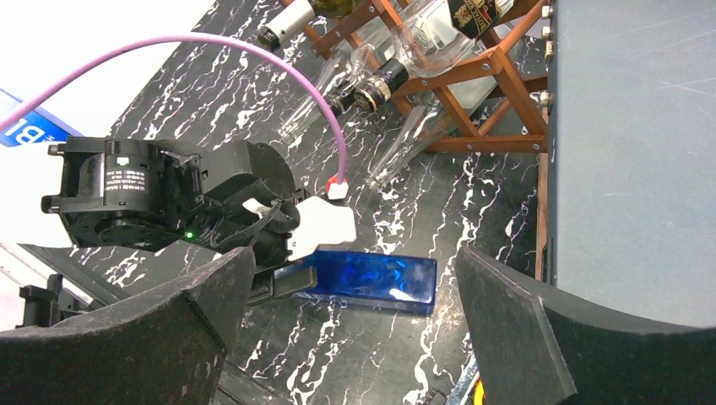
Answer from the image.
From the fingertips, the distance to the bottle seen at <431, 45> comes to 30 cm.
